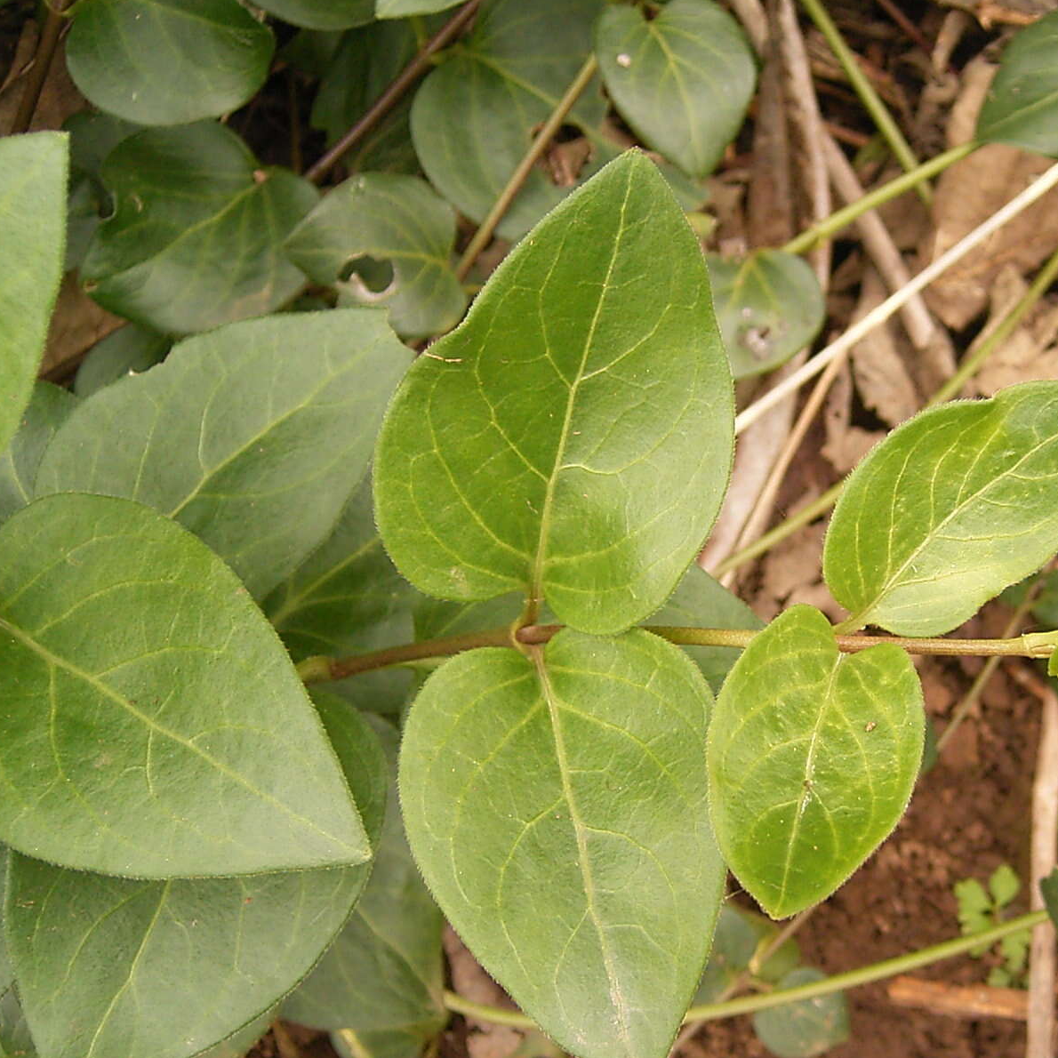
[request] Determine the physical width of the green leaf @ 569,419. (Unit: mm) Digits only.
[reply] 51
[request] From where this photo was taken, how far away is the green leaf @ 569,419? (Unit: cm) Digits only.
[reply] 20.2
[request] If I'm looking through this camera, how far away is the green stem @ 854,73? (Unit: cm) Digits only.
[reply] 33.5
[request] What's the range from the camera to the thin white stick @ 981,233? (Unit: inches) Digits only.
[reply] 11.8
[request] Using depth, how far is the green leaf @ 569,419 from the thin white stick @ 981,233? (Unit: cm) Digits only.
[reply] 12.2
